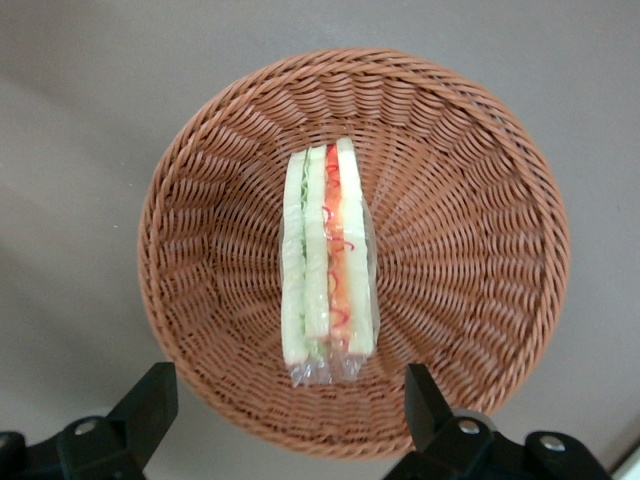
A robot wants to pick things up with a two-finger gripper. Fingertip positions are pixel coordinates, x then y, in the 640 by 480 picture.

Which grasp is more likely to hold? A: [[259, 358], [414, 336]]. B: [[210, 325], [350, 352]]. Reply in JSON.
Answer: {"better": "A", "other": "finger_hits_object"}

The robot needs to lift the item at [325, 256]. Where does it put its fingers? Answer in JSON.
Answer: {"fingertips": [[271, 277], [383, 286]]}

